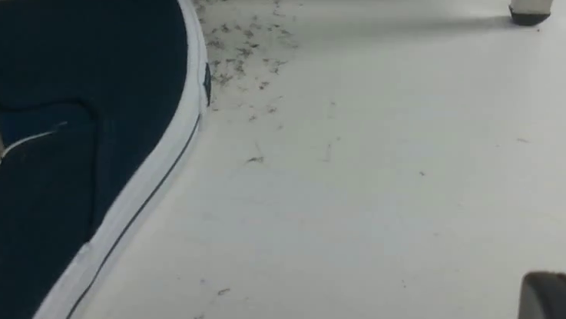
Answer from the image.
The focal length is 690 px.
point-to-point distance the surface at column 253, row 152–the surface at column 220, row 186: 0.025 metres
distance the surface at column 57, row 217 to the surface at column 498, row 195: 0.179 metres
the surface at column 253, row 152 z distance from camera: 0.321 metres
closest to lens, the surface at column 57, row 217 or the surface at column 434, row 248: the surface at column 57, row 217
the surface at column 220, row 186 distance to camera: 0.305 metres
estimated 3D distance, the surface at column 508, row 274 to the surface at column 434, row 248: 0.030 metres
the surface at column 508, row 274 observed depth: 0.267 metres
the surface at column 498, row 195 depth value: 0.298 metres
